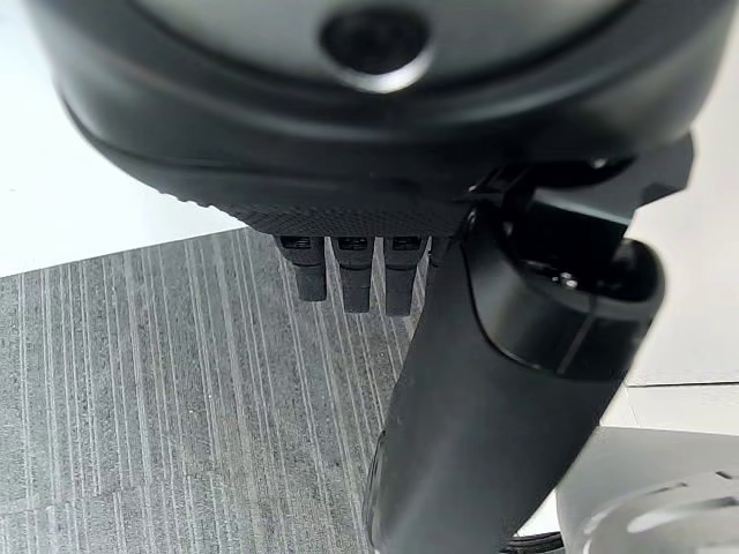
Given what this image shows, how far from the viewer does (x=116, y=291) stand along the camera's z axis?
23.32 inches

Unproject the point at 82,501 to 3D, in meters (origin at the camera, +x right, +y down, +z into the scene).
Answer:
(-0.484, 0.335, 0.543)

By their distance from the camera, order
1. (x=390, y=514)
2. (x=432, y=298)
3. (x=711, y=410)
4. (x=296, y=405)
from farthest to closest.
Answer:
1. (x=296, y=405)
2. (x=711, y=410)
3. (x=390, y=514)
4. (x=432, y=298)

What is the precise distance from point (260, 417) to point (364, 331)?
0.21 meters

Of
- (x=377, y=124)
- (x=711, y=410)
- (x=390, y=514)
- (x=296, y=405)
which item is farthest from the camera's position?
(x=296, y=405)

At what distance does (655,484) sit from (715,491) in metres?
0.02

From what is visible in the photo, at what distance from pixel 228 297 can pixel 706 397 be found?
2.163 ft

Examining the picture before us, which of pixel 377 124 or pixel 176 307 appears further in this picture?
pixel 176 307

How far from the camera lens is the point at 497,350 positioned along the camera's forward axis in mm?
58

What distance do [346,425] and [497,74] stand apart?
1.878 feet

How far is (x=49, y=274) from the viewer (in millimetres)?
600

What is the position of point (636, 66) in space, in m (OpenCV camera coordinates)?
(0.032, -0.029, 0.044)

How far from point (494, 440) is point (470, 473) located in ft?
0.04

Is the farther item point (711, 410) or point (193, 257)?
point (193, 257)

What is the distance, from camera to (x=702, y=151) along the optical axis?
1.047ft

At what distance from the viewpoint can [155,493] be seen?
54.5 cm

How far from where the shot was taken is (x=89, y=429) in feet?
1.83

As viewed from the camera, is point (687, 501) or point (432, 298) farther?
point (687, 501)

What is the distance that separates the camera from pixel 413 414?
77 mm

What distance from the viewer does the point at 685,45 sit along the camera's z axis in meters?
0.04

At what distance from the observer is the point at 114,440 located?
0.56m

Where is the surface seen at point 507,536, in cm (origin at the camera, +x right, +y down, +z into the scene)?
(2.8, 5.7, 8.1)

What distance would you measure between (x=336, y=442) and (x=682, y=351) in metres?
0.48
